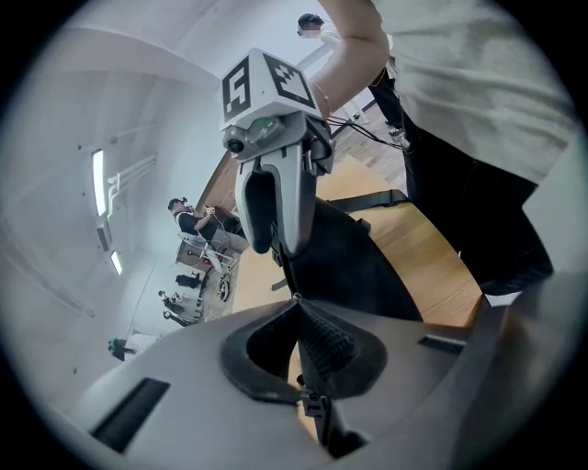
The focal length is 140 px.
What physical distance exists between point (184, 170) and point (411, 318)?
363.8 cm

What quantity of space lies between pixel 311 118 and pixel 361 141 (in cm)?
226.8

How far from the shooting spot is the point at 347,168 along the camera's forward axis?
45.5cm

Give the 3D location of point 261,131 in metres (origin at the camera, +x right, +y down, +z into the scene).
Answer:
(-0.029, -0.091, 0.106)

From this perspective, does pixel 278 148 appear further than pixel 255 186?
No

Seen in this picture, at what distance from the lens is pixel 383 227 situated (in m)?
0.270

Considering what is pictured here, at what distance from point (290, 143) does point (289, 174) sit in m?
0.027

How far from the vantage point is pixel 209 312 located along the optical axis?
2967mm

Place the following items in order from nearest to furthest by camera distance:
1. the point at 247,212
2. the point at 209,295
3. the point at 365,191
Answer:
1. the point at 247,212
2. the point at 365,191
3. the point at 209,295

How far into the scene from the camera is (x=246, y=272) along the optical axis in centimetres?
66.4

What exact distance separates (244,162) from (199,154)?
3.138m

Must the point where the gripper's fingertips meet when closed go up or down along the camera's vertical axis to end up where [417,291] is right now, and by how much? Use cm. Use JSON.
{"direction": "down", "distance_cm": 4.2}

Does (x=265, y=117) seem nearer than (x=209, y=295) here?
Yes

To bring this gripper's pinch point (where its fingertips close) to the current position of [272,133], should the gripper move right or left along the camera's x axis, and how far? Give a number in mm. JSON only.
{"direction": "left", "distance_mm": 27}

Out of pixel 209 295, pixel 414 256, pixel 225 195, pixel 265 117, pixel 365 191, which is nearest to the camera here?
pixel 265 117

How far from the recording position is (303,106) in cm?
9.4

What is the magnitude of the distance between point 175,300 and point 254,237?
16.067 feet

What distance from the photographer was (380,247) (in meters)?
0.255

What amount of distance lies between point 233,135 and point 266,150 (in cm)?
3.6

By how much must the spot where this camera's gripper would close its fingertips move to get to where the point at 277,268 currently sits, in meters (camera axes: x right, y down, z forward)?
(-0.067, 0.075, 0.379)

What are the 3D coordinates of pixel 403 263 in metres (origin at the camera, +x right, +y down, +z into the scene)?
(0.198, 0.056, 0.209)

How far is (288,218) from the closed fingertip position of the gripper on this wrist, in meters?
0.068

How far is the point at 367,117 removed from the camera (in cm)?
189.1

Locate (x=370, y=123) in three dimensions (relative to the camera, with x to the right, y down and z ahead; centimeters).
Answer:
(126.0, -181.6, 176.0)

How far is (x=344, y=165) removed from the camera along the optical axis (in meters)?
0.474

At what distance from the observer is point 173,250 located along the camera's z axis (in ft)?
12.225

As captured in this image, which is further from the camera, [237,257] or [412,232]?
[237,257]
